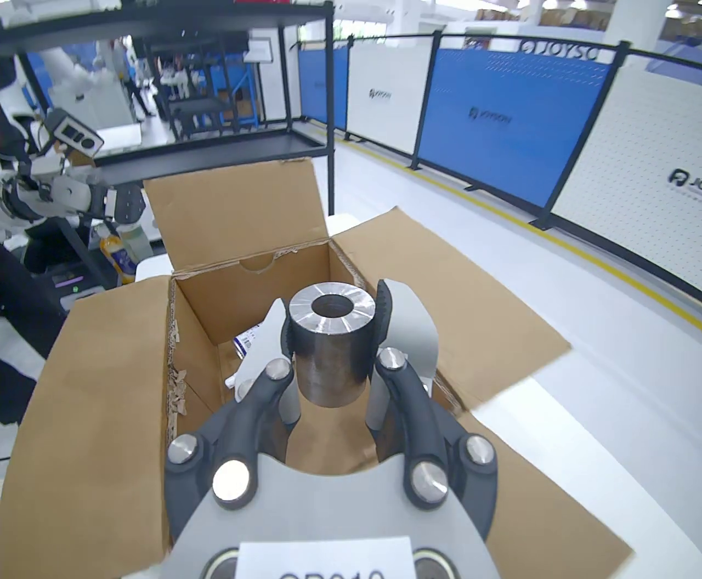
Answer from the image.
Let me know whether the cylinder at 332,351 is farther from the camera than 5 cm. yep
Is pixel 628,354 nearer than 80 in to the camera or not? yep
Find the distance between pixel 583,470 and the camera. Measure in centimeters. 30.4 cm
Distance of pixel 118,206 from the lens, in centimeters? 36.3 cm
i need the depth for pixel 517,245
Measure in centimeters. 179.4 cm
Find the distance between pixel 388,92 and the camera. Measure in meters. 2.768 m
